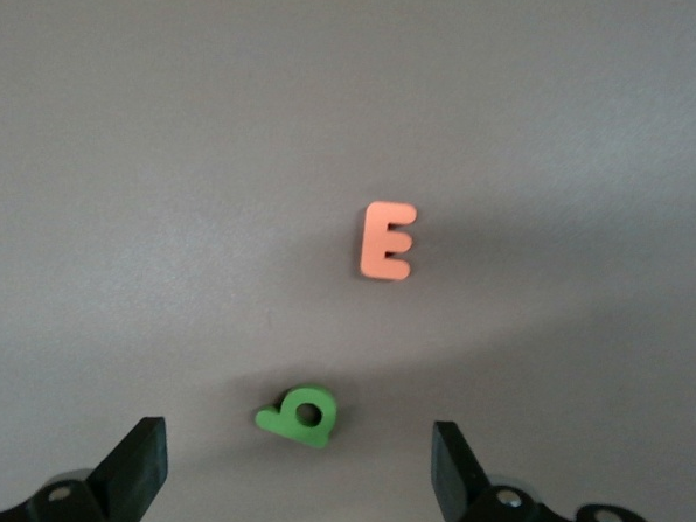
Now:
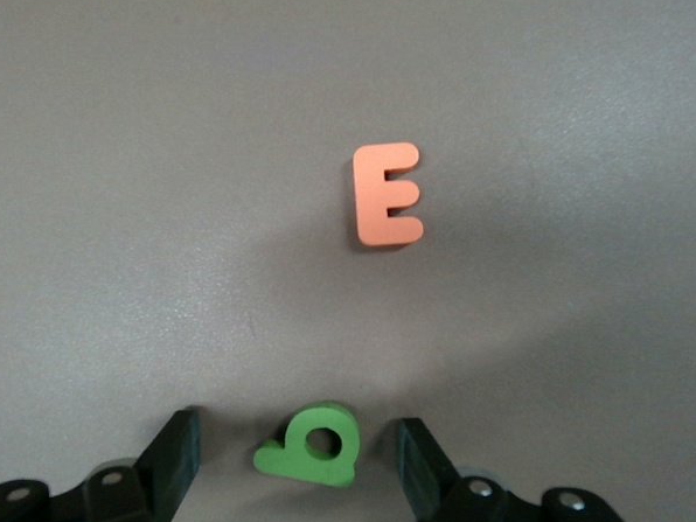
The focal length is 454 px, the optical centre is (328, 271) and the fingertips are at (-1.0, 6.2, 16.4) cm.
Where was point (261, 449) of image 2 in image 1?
[262, 411]
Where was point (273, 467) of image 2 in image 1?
[269, 426]
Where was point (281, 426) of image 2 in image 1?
[280, 396]
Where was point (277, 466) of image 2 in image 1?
[272, 425]
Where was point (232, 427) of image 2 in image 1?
[243, 392]
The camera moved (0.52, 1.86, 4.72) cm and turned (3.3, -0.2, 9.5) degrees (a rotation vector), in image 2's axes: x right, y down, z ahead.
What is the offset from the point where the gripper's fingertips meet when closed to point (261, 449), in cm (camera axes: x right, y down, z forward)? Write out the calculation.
In image 1: (262, 411)
Lens distortion: small
Without the rotation = (262, 411) rotated by (-3.3, 0.2, -9.5) degrees = (289, 449)
Disparity in x = 289 - 261 = 28 px
Pixels from centre = 289 - 328 = -39 px
Depth = (focal length * move right - pixels from centre * move ahead) / disparity = (454 * 0.52 - (-39) * 4.72) / 28 = (236.08 - (-184.08)) / 28 = 420.16 / 28 = 15.0 cm
Right of the camera = (x - centre x) * depth / focal length = (261 - 328) * 15.0 / 454 = -2.2 cm
Down from the camera = (y - centre y) * depth / focal length = (449 - 271) * 15.0 / 454 = 5.9 cm
From the fingertips = (right, down, depth) - fingertips = (-2.2, 5.9, 15.0) - (-1.0, 6.2, 16.4) = (-1.2, -0.3, -1.4) cm
Would the fingertips close on that exact spot? yes
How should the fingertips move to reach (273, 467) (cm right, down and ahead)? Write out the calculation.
In image 1: (269, 426)
Lens distortion: small
Without the rotation = (269, 426) rotated by (-3.3, 0.2, -9.5) degrees = (298, 463)
Disparity in x = 298 - 273 = 25 px
Pixels from centre = 298 - 328 = -30 px
Depth = (focal length * move right - pixels from centre * move ahead) / disparity = (454 * 0.52 - (-30) * 4.72) / 25 = (236.08 - (-141.6)) / 25 = 377.68 / 25 = 15.1 cm
Right of the camera = (x - centre x) * depth / focal length = (273 - 328) * 15.1 / 454 = -1.8 cm
Down from the camera = (y - centre y) * depth / focal length = (467 - 271) * 15.1 / 454 = 6.5 cm
From the fingertips = (right, down, depth) - fingertips = (-1.8, 6.5, 15.1) - (-1.0, 6.2, 16.4) = (-0.8, 0.3, -1.3) cm
Would the fingertips close on that exact spot? yes
